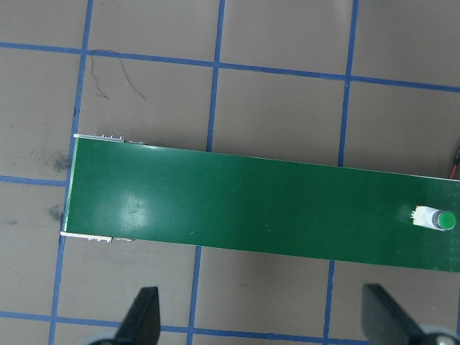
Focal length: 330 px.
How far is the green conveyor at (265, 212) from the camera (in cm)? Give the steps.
Real span ≈ 14.6 cm
Edge pixels: (261, 251), (271, 160)
Span in pixels = sqrt((271 - 261)^2 + (251 - 160)^2) = 92 px
Distance = focal length * real span / span in pixels = 330 * 14.6 / 92 = 52.4 cm
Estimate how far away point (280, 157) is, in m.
0.606
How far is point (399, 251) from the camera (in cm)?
53.0
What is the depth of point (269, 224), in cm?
52.7
